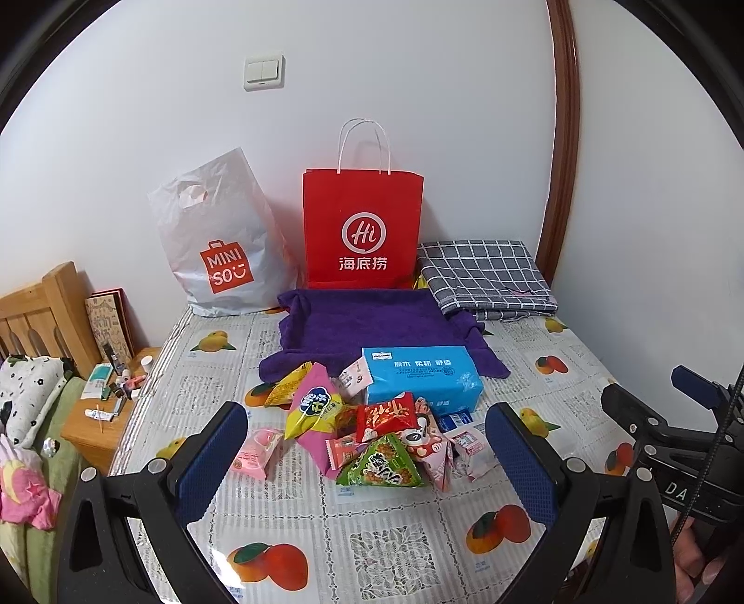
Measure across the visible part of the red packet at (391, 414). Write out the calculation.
Actual size ≈ 6.9 cm
Edges: (356, 425), (415, 408)
Size in pixels = √((415 - 356)² + (425 - 408)²) = 61 px
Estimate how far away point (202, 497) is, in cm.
6.4
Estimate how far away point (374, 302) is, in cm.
57.9
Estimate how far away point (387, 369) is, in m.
0.35
